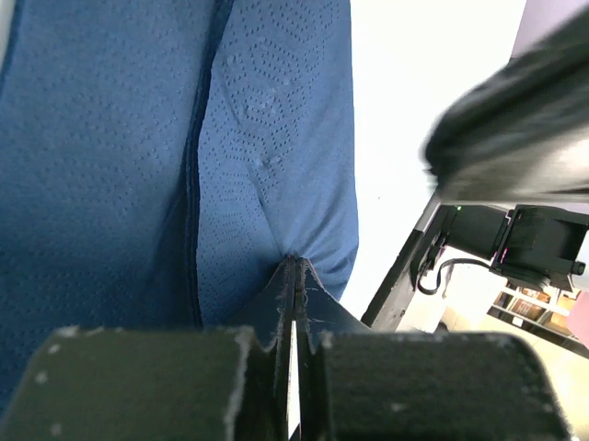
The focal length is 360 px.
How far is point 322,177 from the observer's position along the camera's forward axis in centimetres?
14.2

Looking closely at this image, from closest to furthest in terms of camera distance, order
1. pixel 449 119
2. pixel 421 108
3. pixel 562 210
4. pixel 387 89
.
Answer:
pixel 449 119, pixel 387 89, pixel 421 108, pixel 562 210

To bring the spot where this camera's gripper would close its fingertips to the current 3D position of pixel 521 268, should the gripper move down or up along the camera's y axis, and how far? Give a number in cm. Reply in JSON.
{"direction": "down", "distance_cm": 3.1}

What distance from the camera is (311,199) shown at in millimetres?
141

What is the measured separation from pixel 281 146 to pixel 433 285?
0.377 metres

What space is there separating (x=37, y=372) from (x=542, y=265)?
42.6 centimetres

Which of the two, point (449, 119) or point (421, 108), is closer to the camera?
point (449, 119)

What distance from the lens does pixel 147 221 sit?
3.55 inches

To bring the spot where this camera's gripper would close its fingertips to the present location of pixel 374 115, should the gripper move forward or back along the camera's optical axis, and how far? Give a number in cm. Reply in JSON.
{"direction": "forward", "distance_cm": 3.2}

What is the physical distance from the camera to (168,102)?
84 millimetres

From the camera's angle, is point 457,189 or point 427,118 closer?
point 457,189

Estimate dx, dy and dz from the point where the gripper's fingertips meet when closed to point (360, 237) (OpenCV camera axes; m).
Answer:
(0.042, -0.009, 0.081)

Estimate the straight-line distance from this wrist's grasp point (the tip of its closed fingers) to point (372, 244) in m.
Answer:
0.121

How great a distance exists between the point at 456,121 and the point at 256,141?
65 millimetres

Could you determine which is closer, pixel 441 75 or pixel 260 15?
pixel 260 15

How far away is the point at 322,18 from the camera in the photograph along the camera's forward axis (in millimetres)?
112

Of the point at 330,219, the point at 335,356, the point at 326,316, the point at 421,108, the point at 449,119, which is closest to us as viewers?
the point at 335,356

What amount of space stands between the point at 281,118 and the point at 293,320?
0.064m

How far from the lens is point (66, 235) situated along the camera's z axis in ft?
0.247

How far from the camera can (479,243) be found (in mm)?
416

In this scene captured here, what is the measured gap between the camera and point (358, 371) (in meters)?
0.032

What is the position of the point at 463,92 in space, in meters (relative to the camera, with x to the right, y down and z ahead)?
(0.152, -0.120, 0.327)

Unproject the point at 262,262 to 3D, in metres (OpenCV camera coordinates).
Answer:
(-0.013, 0.014, 0.132)

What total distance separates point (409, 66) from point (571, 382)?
4.515 metres

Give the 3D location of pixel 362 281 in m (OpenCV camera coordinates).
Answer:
(0.048, 0.043, 0.269)

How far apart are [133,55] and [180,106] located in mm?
16

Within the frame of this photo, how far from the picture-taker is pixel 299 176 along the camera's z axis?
132 mm
